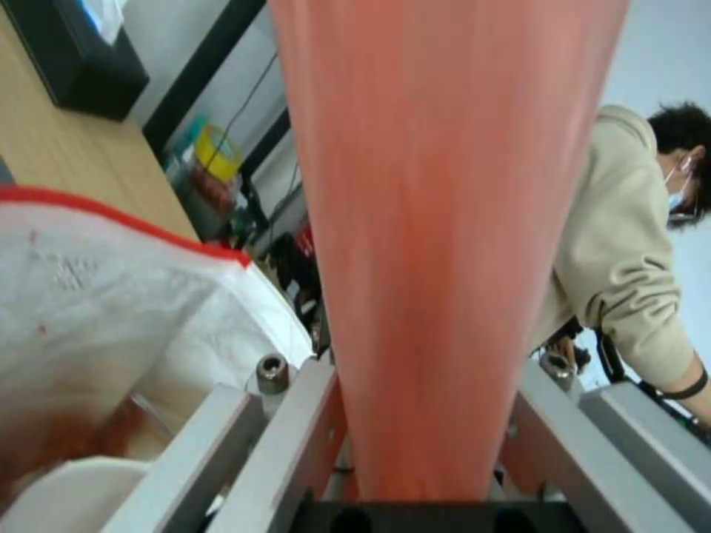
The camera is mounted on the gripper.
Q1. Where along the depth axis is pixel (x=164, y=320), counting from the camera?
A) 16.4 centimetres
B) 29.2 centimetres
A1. B

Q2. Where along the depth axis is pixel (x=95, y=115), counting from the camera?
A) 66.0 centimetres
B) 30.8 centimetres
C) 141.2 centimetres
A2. A

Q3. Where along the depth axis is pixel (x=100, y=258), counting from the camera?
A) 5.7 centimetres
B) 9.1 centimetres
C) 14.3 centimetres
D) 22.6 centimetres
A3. D

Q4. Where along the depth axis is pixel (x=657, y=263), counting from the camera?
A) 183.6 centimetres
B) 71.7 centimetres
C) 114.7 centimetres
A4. B

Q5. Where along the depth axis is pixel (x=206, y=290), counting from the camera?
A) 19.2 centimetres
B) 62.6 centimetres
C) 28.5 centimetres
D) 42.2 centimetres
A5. C

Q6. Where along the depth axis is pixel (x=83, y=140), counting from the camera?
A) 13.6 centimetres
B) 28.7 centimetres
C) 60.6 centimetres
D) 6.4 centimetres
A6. C

